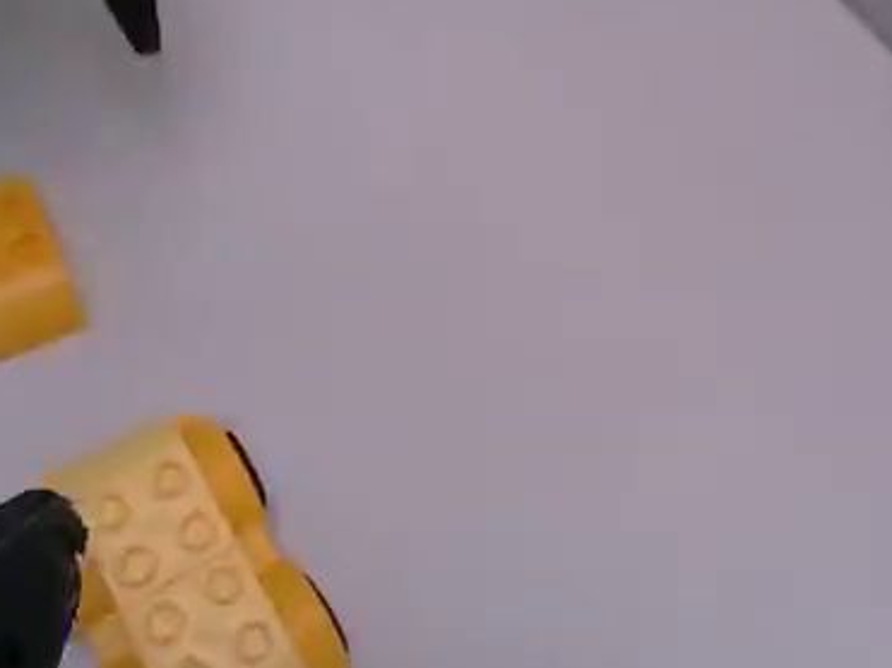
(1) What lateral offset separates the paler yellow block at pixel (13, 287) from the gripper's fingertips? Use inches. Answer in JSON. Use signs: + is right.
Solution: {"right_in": -6.3}
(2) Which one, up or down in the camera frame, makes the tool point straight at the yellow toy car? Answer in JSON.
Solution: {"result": "down"}
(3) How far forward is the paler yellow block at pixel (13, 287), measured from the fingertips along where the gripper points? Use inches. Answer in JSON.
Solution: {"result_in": 7.0}
